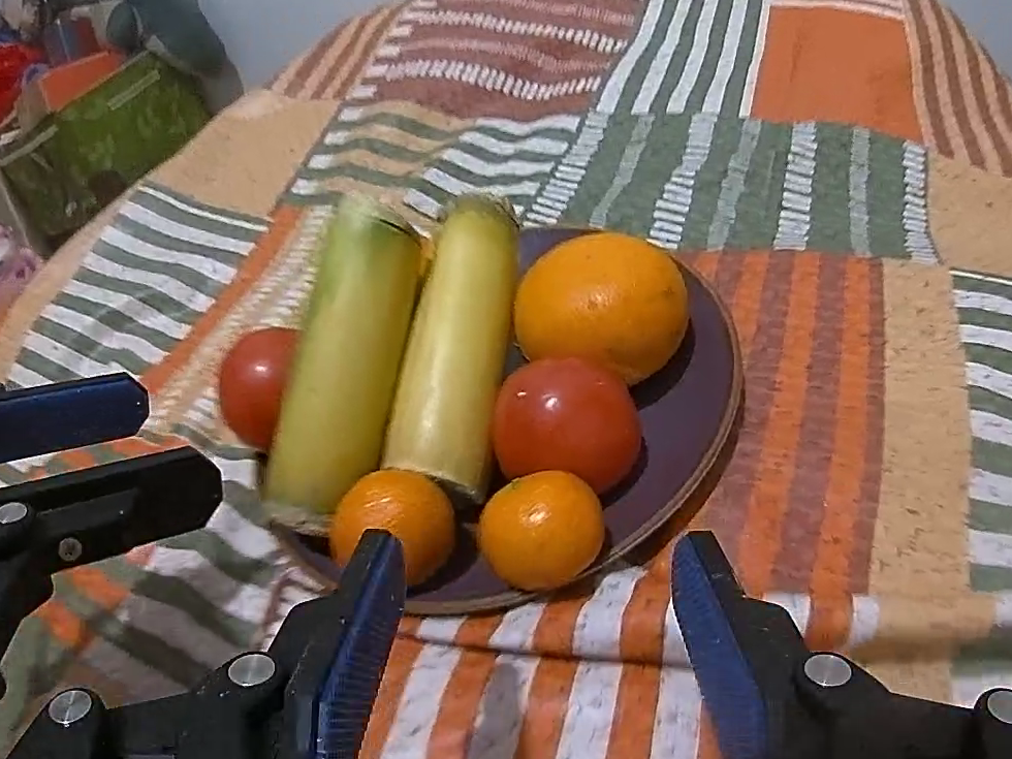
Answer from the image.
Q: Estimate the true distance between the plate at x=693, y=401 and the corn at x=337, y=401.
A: Approximately 12.0 cm.
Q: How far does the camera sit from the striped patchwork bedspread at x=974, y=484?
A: Close to 17.9 cm.
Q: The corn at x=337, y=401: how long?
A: That's around 11.1 cm.
